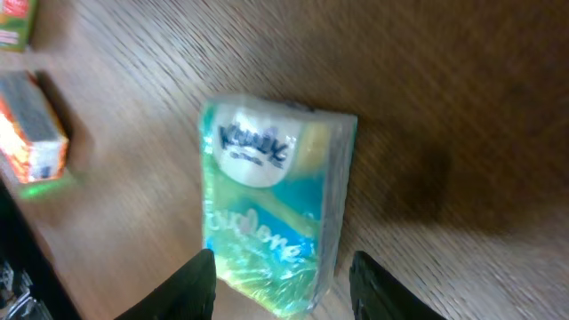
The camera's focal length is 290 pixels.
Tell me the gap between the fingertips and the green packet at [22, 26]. 9.9 in.
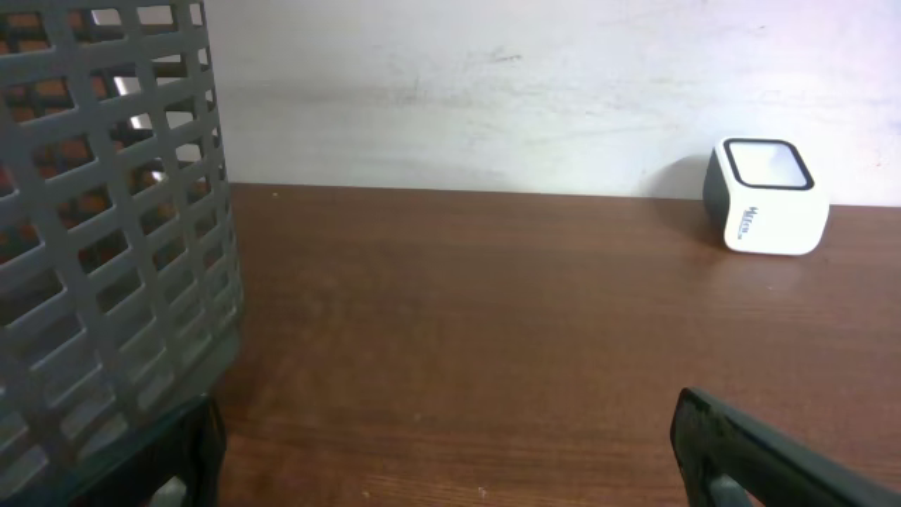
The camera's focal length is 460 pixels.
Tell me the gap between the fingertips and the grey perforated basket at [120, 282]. 8.8 in.
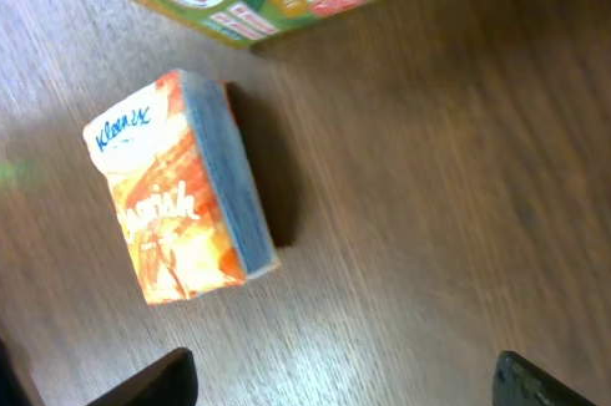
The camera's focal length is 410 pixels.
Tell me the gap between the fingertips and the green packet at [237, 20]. 4.0 in.
